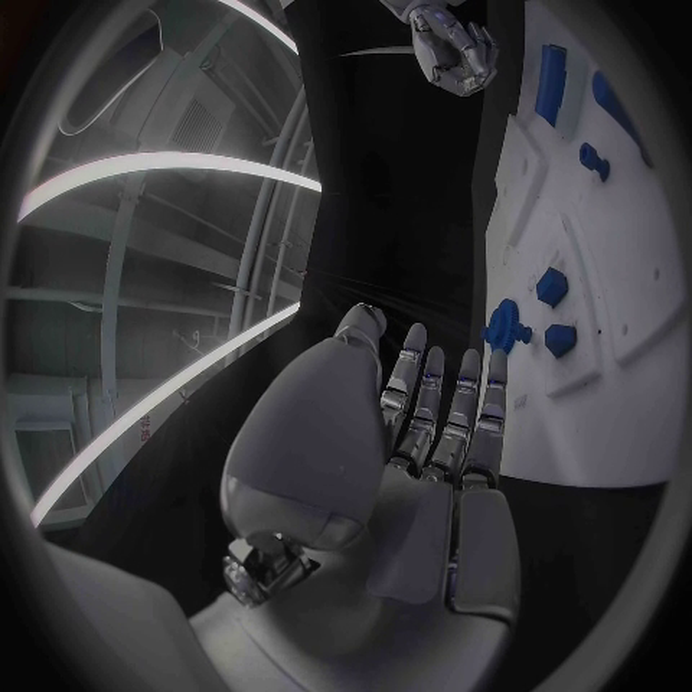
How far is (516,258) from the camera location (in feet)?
0.587

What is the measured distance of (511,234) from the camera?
17.6 centimetres

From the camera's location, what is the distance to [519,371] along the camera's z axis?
149mm
